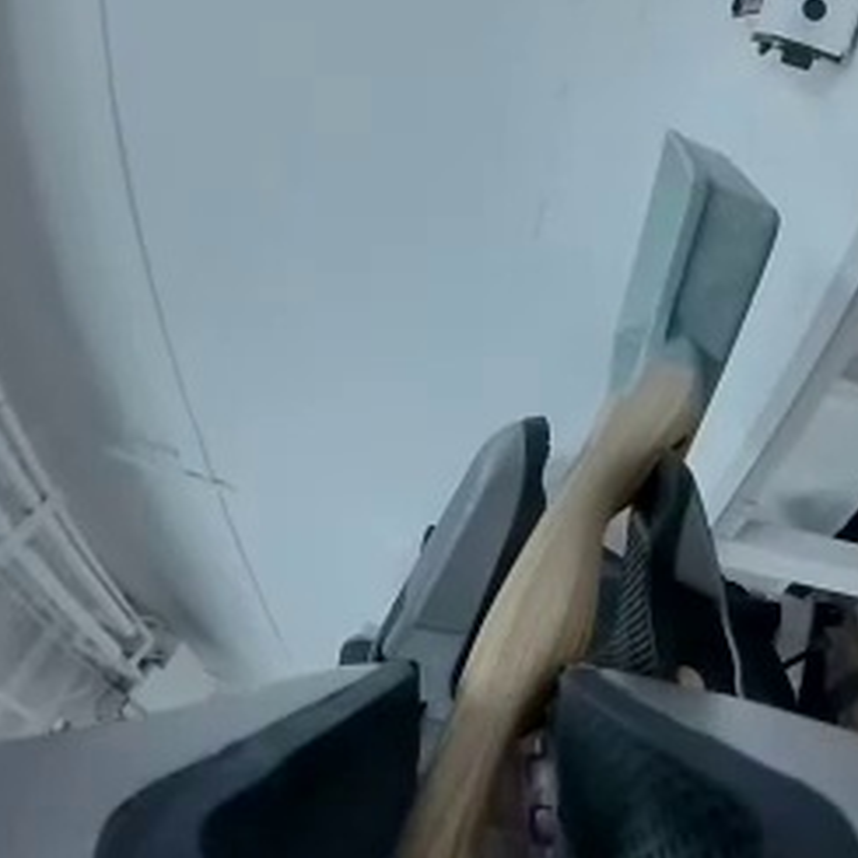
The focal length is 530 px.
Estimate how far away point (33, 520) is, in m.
1.703
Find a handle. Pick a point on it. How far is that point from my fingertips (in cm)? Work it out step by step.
Where the fingertips would meet: pixel (455, 661), depth ~ 10.7 cm
Handle: pixel (534, 635), depth ~ 10.8 cm
Ahead = object depth - fingertip depth = 10.8 - 10.7 = 0.1 cm
Right of the fingertips ~ 1.7 cm
Down from the fingertips ~ -0.5 cm
Total distance = sqrt(ahead**2 + right**2 + down**2) = sqrt(0.1**2 + 1.7**2 + (-0.5)**2) = 1.8 cm
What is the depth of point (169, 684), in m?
3.021
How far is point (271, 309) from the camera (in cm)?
134.3
